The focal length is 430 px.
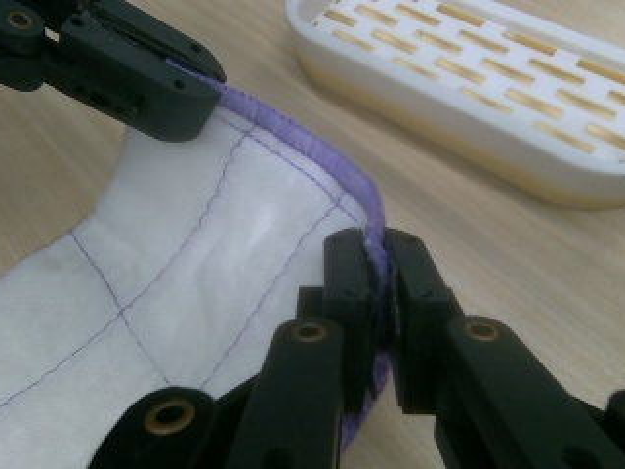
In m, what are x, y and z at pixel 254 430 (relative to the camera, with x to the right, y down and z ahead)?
(-0.007, 0.023, 0.050)

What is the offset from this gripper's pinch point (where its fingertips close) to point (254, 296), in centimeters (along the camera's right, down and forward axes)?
(-2.9, 0.8, 0.5)

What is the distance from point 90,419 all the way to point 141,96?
9.8 centimetres

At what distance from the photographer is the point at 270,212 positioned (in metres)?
0.114

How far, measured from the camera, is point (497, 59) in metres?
0.166

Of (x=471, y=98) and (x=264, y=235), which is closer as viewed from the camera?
(x=264, y=235)

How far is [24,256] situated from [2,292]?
0.016 m

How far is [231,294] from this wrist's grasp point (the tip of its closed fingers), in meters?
0.039

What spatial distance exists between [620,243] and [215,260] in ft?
0.446

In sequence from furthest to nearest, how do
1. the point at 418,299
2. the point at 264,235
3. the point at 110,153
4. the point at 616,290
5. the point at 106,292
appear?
the point at 110,153, the point at 106,292, the point at 616,290, the point at 264,235, the point at 418,299

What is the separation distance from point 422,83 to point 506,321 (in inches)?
3.48

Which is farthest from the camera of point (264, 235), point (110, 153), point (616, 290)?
point (110, 153)

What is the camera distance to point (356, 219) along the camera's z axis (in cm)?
10.1

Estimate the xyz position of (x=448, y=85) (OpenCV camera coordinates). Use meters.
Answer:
(0.054, -0.059, 0.165)

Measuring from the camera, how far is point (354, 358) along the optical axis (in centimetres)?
7.4

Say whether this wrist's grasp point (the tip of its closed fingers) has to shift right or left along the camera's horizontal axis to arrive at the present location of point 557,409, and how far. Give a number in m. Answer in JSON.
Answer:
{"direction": "right", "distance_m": 0.017}

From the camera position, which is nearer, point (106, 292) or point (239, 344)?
point (239, 344)

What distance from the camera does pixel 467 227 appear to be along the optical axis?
0.153 metres

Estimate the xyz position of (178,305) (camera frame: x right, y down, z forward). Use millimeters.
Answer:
(-42, 23, 136)

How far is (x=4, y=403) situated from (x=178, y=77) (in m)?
0.119

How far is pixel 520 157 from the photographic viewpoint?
0.142 meters

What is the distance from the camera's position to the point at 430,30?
7.00 inches

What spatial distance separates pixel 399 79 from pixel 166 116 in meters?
0.084

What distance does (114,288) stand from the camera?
15.8 cm

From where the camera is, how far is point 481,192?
6.20 inches

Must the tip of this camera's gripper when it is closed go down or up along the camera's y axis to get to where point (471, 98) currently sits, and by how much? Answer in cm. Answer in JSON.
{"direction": "up", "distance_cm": 5.6}

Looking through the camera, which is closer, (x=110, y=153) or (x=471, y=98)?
(x=471, y=98)
